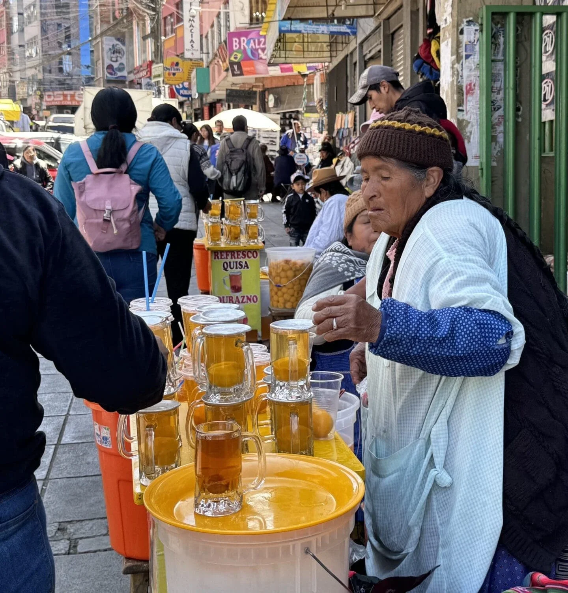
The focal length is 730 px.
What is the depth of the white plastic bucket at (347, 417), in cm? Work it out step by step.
Opposite edges: (353, 394), (347, 446)
Real size ≈ 17.0 cm
Size in pixels = √((353 − 347)² + (446 − 394)²) = 52 px
Depth = focal length × real size ÷ size in pixels = 730 × 17.0 ÷ 52 = 238.7 cm
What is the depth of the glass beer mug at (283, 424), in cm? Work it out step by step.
Opposite edges: (311, 395), (311, 456)
Real size ≈ 16.5 cm
Size in pixels = 456 − 395 = 61 px
Depth = focal length × real size ÷ size in pixels = 730 × 16.5 ÷ 61 = 197.5 cm
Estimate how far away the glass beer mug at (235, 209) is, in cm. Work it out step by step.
Opposite edges: (234, 198), (234, 222)
Real size ≈ 21.8 cm
Size in pixels = 222 − 198 = 24 px
Depth = focal length × real size ÷ size in pixels = 730 × 21.8 ÷ 24 = 663.1 cm
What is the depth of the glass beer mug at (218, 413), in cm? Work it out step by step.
Opposite edges: (185, 423), (252, 423)
Real size ≈ 18.3 cm
Size in pixels = 252 − 185 = 67 px
Depth = focal length × real size ÷ size in pixels = 730 × 18.3 ÷ 67 = 199.4 cm
